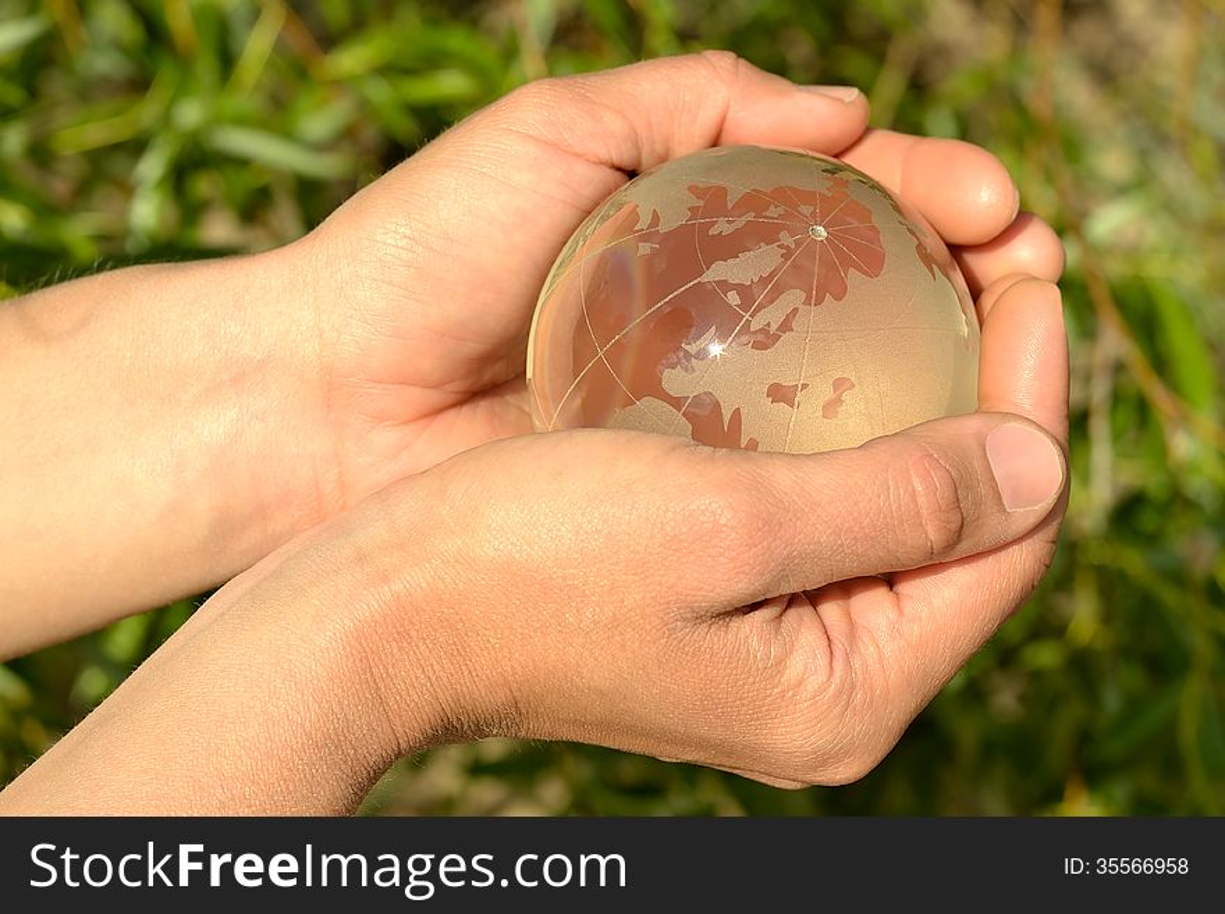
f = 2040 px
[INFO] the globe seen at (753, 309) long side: 9.8 cm.
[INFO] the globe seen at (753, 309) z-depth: 44.9 cm.
